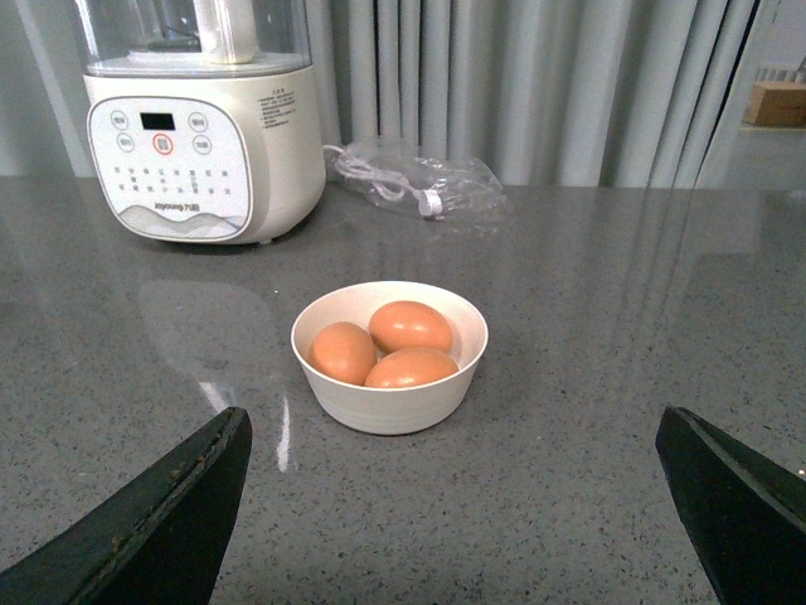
The picture puts the white bowl located at column 416, row 406 at a depth of 0.269 m.
Taken left-right from the claw, the white bowl located at column 416, row 406 is located 0.002 m to the left.
